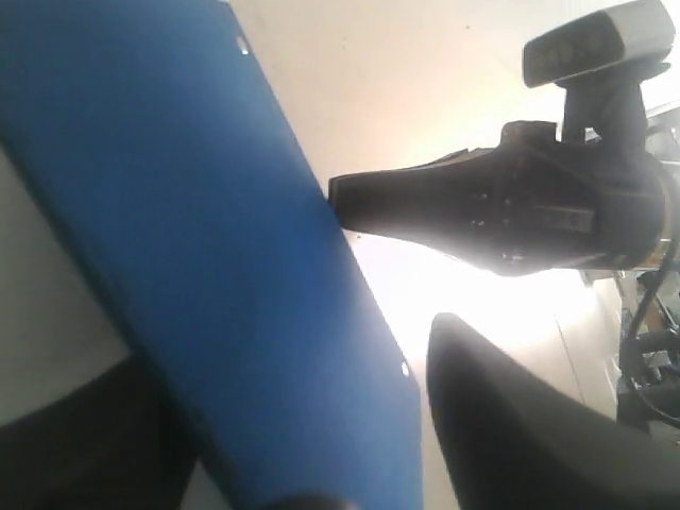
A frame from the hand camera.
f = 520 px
**Question:** depth from camera for the point at 492,388
Give it in mm.
**Answer:** 85 mm

**Question:** I need the actual distance from the point at 492,388 to the point at 176,401, not the on-screen one. Give it in mm.
**Answer:** 51 mm

**Question:** Estimate how far from the lens the point at 176,401 is. Give it in mm.
**Answer:** 84 mm

**Question:** How far away does the point at 78,413 sit from the point where this was shot (mm)?
**Answer:** 72 mm

**Question:** What's the straight distance from the point at 609,398 over to the point at 264,28 (mm)?
**Answer:** 681 mm

